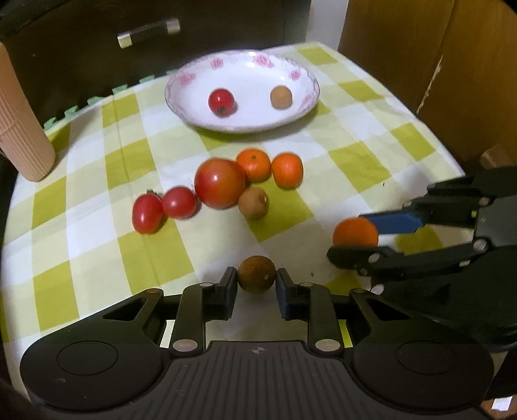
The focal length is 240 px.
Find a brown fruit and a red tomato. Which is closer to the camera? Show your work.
Brown fruit: at (255, 273), depth: about 14.4 cm
Red tomato: at (219, 181), depth: about 18.3 cm
Comparison: 14.4 < 18.3
Answer: brown fruit
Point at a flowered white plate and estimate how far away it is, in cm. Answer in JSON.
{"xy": [250, 75], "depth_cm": 29.8}
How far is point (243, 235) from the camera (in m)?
0.20
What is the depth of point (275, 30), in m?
0.33
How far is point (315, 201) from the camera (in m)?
0.22
